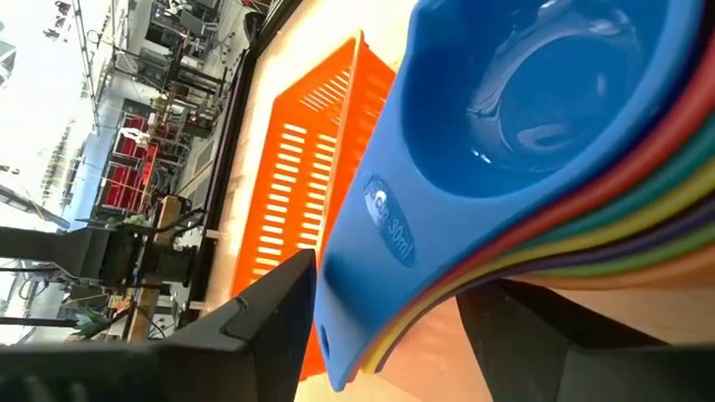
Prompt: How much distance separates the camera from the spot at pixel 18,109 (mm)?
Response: roughly 3690 millimeters

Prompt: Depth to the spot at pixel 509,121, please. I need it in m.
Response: roughly 0.073 meters

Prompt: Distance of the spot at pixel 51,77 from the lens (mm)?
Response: roughly 3844 millimeters

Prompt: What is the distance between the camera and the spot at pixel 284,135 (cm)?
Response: roughly 24.8 centimeters

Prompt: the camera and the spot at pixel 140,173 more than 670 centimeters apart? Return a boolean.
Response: false

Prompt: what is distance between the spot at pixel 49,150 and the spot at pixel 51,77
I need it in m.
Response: roughly 0.776 meters

